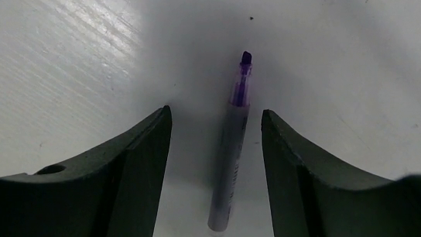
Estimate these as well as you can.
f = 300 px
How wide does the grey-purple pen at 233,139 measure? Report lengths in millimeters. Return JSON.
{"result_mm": 11}
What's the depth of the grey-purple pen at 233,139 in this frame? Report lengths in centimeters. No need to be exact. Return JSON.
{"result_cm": 15}
